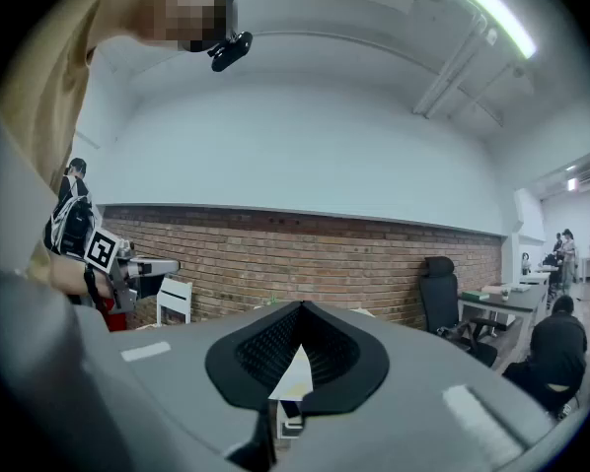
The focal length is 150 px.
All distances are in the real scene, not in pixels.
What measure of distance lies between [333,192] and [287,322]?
3.167ft

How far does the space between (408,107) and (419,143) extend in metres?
0.545

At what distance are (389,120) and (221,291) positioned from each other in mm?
2077

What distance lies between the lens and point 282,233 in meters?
1.070

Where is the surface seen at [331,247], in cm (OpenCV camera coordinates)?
(26.1, 8.7, 105.5)

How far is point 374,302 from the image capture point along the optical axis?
99.5cm

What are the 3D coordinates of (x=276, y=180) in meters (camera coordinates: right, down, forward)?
(-0.126, -0.372, 0.961)

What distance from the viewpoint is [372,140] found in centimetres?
99.9

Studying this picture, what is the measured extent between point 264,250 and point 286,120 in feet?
3.425

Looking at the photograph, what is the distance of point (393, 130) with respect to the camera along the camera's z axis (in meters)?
1.014

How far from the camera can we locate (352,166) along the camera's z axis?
0.973 meters

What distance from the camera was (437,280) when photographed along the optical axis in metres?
0.884

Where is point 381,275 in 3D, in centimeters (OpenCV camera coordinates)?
(66.1, 31.0, 102.2)

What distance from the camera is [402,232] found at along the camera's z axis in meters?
1.063

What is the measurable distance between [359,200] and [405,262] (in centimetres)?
66.7

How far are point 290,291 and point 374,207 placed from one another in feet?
2.739

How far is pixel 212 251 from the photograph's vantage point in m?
1.058

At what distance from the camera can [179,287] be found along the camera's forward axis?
949 millimetres
